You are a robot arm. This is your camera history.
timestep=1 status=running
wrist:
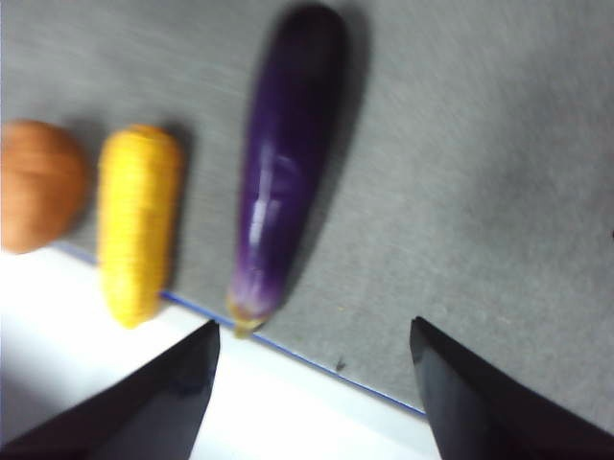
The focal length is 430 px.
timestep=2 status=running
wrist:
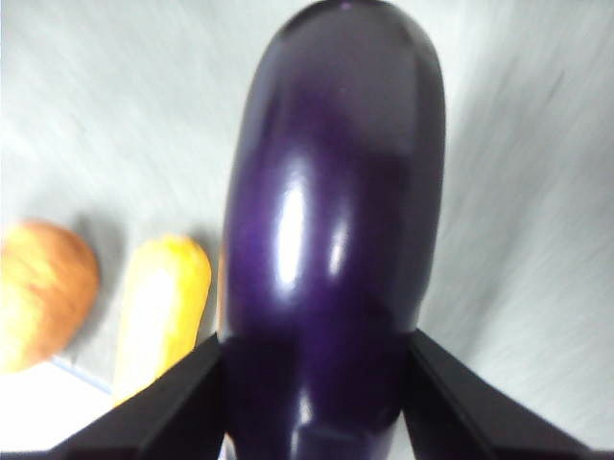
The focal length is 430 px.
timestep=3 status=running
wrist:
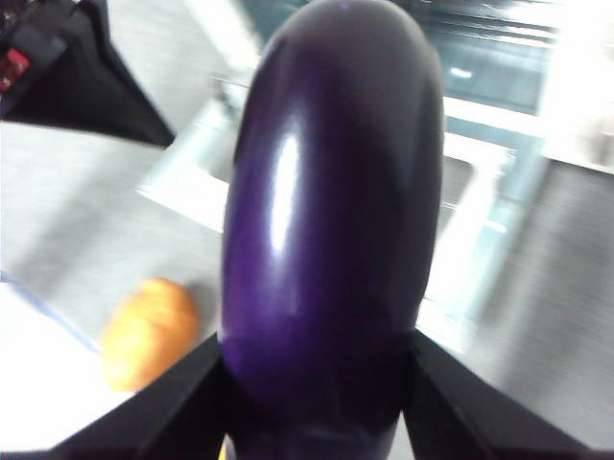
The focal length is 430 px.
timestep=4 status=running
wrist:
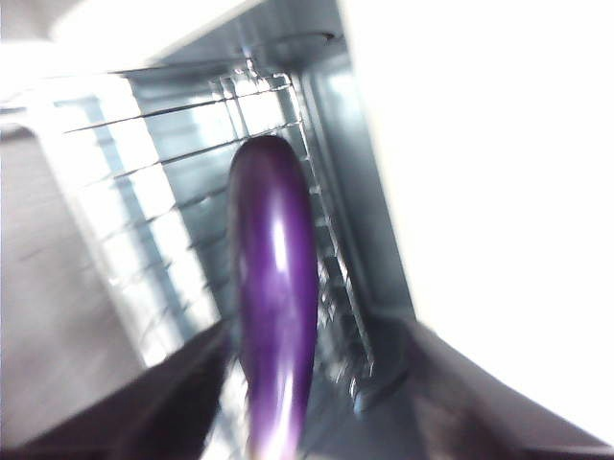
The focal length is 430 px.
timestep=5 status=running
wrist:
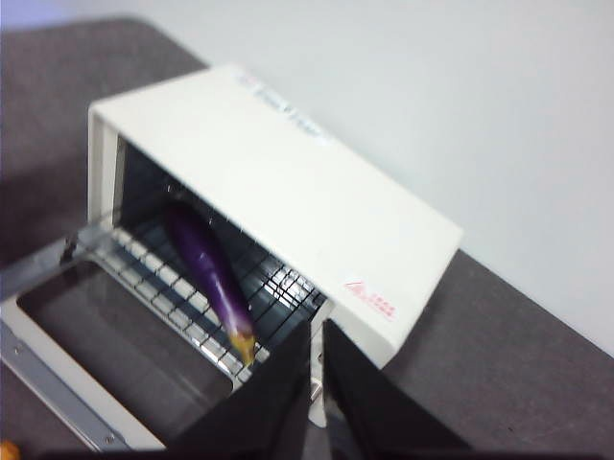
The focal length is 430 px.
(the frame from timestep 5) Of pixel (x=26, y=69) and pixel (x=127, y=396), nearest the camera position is pixel (x=127, y=396).
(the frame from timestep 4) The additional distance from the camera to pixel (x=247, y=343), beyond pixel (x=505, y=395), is 0.149m.
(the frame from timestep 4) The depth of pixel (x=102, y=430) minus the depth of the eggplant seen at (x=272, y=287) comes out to -0.148m.
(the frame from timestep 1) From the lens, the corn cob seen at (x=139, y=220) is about 0.265m away.
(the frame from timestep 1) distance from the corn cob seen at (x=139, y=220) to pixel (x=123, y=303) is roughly 0.054m
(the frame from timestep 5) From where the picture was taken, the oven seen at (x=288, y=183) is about 0.439m away.
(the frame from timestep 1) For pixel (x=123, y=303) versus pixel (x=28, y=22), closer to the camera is pixel (x=123, y=303).
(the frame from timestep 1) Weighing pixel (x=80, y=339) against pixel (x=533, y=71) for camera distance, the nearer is pixel (x=533, y=71).
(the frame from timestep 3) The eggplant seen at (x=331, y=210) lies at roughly 0.076m from the camera.
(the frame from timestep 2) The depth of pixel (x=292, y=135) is 0.078m.
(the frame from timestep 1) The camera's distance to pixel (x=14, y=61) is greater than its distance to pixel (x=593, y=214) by 0.131m.
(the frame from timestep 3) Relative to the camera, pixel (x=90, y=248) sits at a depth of 0.453m.
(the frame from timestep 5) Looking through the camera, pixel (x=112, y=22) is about 0.924m away.
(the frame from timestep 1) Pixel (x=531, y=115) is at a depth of 0.224m.
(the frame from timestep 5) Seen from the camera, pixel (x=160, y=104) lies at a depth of 0.450m.
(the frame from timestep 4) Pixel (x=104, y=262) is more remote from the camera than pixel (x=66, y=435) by 0.188m.
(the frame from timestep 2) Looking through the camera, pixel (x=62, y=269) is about 0.255m away.
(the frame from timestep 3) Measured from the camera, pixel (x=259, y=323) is 0.081m away.
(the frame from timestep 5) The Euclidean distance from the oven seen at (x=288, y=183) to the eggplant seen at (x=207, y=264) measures 0.125m.
